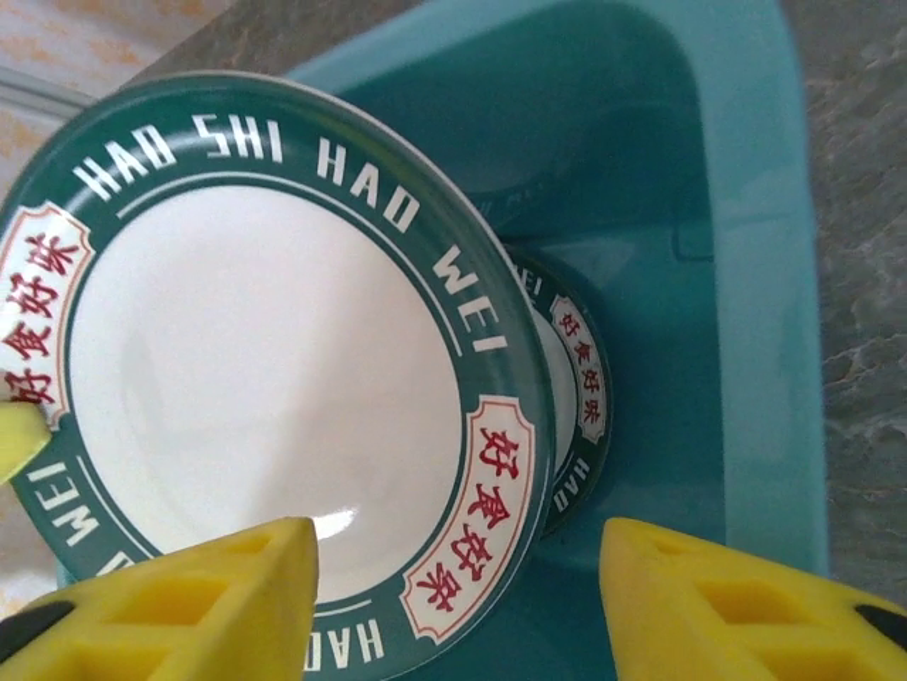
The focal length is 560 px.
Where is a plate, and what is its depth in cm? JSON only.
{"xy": [574, 348], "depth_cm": 29.1}
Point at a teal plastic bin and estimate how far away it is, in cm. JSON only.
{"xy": [625, 138], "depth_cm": 17.7}
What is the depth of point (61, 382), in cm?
17.7
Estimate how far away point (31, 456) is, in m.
0.176
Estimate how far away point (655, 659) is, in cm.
7.1
